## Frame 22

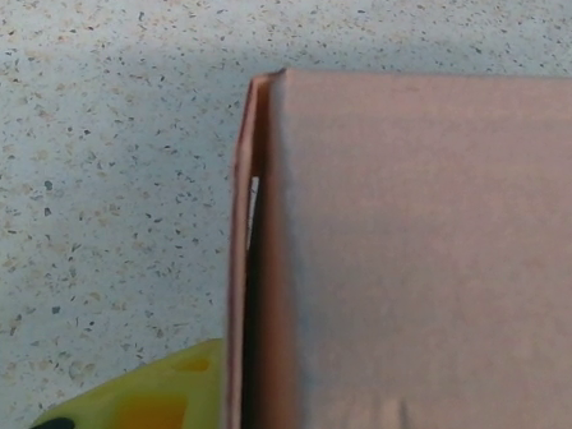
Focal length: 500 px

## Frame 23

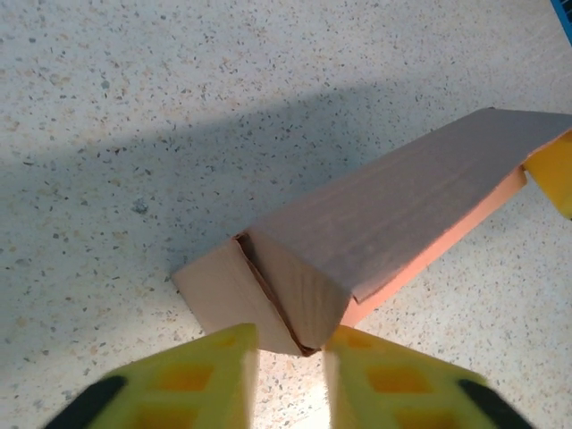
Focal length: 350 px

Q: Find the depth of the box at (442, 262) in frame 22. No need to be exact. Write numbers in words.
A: Five centimetres
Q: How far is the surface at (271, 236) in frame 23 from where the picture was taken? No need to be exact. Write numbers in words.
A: Nine centimetres
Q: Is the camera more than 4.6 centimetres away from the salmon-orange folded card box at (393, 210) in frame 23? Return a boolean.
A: True
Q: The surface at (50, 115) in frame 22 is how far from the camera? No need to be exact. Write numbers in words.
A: Twenty-one centimetres
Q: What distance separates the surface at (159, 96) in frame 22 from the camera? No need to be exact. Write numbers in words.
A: Twenty-three centimetres
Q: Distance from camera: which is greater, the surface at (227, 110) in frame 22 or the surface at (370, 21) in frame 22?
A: The surface at (370, 21) in frame 22
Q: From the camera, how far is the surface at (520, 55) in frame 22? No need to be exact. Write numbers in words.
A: Thirty centimetres
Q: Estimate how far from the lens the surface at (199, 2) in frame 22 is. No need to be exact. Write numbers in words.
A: Twenty-six centimetres
